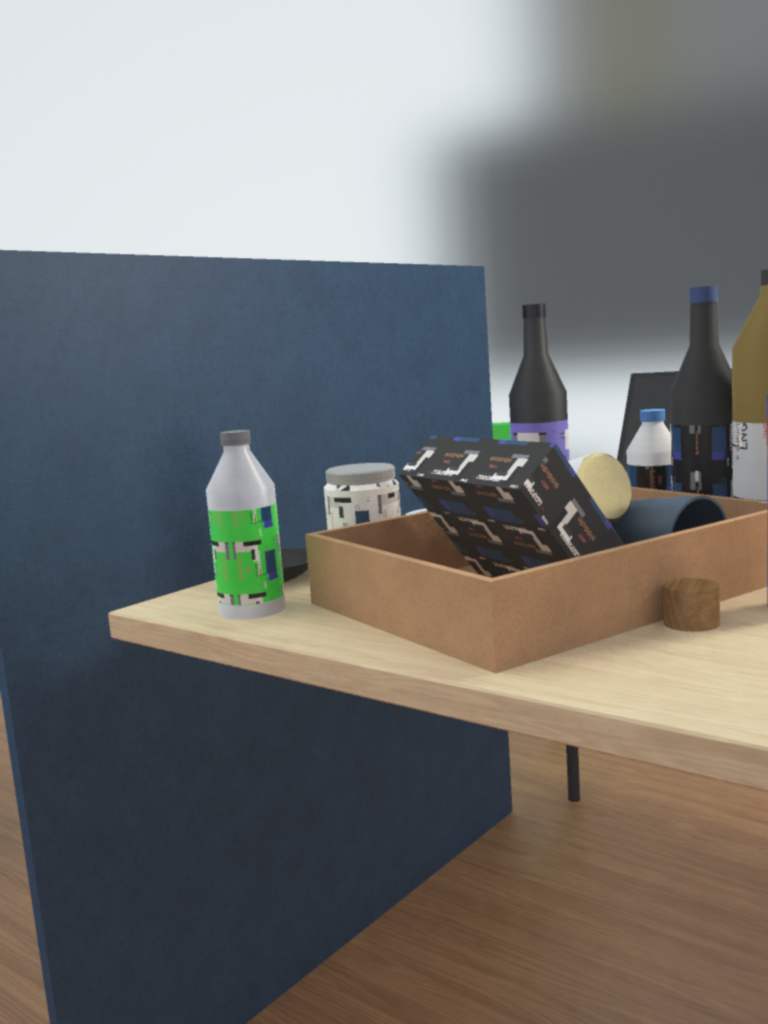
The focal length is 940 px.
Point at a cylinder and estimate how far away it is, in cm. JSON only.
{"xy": [691, 604], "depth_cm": 80.9}
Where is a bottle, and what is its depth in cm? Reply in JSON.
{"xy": [702, 406], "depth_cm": 104.1}
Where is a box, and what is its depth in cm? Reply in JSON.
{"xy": [507, 502], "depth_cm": 86.4}
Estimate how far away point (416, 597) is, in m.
0.825
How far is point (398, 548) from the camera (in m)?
1.039
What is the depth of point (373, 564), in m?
0.877
